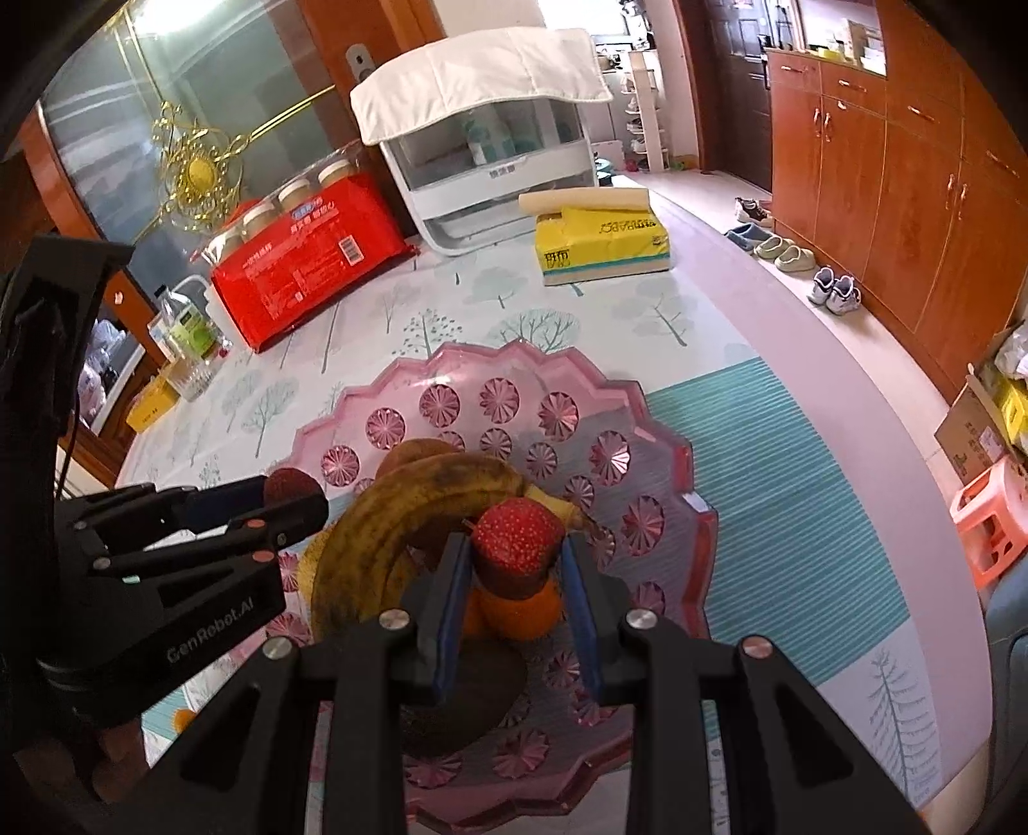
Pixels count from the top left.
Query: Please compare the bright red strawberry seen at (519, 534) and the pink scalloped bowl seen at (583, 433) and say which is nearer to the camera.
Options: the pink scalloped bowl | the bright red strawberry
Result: the bright red strawberry
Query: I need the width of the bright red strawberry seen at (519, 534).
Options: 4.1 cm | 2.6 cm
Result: 2.6 cm
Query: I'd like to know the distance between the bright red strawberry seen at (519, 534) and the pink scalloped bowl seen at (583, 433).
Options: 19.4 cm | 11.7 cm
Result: 11.7 cm
